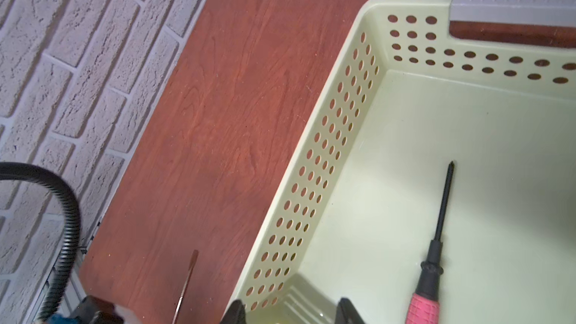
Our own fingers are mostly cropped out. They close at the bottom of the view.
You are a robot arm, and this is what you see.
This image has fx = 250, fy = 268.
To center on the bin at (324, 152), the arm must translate right.
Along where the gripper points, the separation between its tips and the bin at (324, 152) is 15.1 centimeters.
